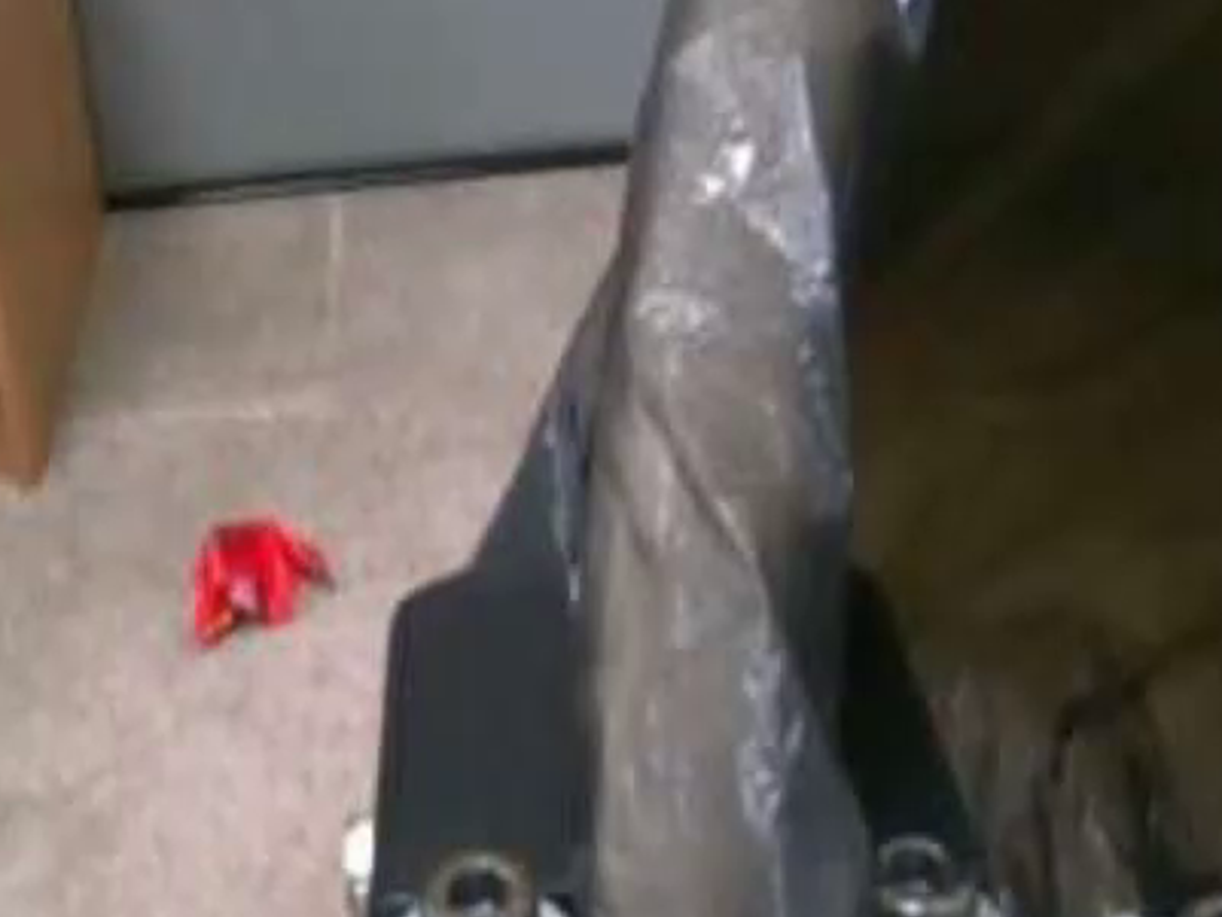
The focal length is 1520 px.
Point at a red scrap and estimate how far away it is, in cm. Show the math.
Location: (248, 574)
Edges: (193, 592), (321, 552)
Span in pixels = √((321 - 193)² + (592 - 552)²) = 134 px
Physical span ≈ 8.1 cm
Distance = focal length × physical span / span in pixels = 1520 × 8.1 / 134 = 91.9 cm
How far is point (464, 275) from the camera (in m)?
1.202
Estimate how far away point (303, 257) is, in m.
1.231
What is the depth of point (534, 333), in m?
1.135
